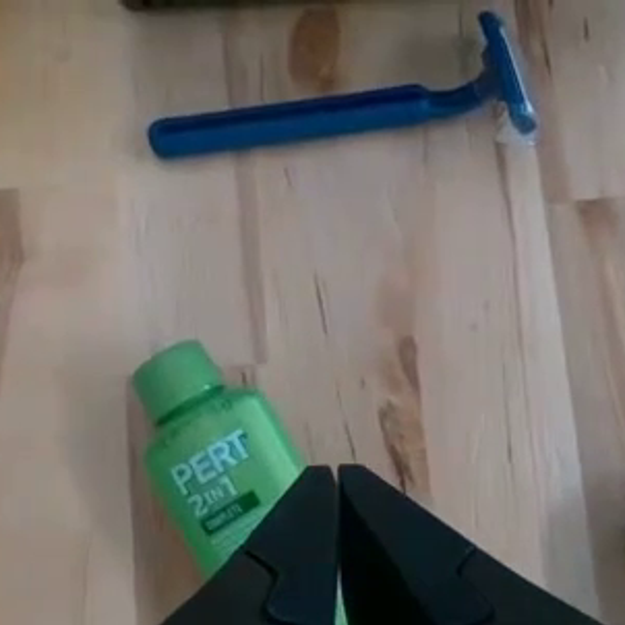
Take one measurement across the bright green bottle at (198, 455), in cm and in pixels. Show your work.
Physical size: about 3.6 cm
Edge pixels: (153, 481), (273, 412)
Apparent size = sqrt((273 - 153)^2 + (481 - 412)^2) = 138 px
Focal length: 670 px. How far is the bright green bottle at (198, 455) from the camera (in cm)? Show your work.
Depth = focal length * physical size / apparent size = 670 * 3.6 / 138 = 17.5 cm
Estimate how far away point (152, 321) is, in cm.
20.3
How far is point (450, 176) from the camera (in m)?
0.206
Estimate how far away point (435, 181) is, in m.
0.206
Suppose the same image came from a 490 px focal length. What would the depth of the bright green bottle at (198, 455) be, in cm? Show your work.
Depth = focal length * physical size / apparent size = 490 * 3.6 / 138 = 12.8 cm
